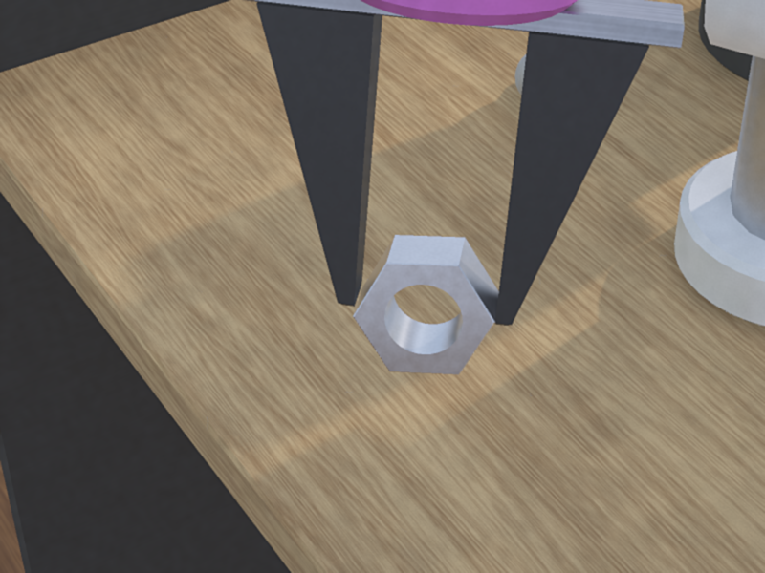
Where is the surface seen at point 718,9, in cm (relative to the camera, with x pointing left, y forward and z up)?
(-15.2, 74.8, 12.5)

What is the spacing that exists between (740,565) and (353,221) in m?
0.356

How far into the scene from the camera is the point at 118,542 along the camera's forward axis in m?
1.304

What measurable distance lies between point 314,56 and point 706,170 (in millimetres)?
502

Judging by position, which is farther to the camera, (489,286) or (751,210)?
(751,210)

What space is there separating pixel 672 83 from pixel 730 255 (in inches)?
8.31

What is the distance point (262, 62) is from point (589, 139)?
63.5 cm

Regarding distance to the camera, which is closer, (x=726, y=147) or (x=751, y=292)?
(x=751, y=292)

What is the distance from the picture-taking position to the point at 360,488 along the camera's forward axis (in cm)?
74.2

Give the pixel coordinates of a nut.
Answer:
(417, 338)

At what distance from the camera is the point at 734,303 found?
82.0 centimetres

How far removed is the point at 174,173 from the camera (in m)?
0.927

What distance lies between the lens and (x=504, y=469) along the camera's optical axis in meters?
0.751

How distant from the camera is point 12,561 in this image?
170.5cm

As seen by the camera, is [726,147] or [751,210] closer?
[751,210]

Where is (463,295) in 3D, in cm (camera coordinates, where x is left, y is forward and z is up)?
(-2.1, 42.4, -0.2)

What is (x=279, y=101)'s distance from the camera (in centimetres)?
98.2

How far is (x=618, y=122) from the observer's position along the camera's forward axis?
3.159ft
